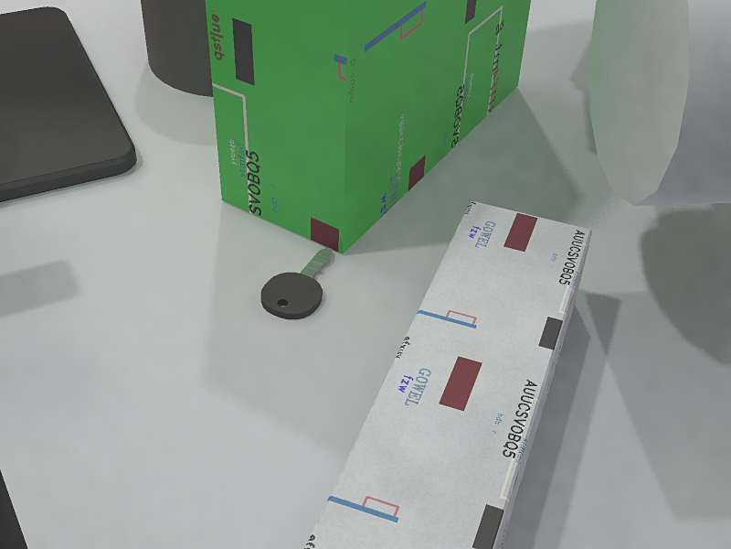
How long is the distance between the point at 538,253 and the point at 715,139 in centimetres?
7.6

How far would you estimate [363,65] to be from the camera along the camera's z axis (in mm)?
334

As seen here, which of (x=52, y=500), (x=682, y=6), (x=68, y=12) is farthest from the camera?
(x=68, y=12)

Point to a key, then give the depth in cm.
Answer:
[296,290], 35.9 cm

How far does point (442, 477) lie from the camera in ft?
0.847

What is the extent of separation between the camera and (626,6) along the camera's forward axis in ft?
1.003

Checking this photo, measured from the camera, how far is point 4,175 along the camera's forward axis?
39.8 centimetres

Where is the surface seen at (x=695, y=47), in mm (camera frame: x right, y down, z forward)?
(88, -61, 261)

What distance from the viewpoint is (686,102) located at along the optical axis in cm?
26.5

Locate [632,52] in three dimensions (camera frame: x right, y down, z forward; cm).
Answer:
(8.3, -6.9, 30.2)

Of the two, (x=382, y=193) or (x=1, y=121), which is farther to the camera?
(x=1, y=121)

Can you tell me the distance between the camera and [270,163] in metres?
0.373

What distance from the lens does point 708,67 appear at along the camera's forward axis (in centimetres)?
26.2

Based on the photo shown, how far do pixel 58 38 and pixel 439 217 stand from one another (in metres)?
0.222

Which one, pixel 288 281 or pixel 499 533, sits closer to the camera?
pixel 499 533

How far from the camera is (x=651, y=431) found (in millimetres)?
319

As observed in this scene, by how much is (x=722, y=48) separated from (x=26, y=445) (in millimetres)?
237

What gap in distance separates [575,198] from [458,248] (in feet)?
0.342
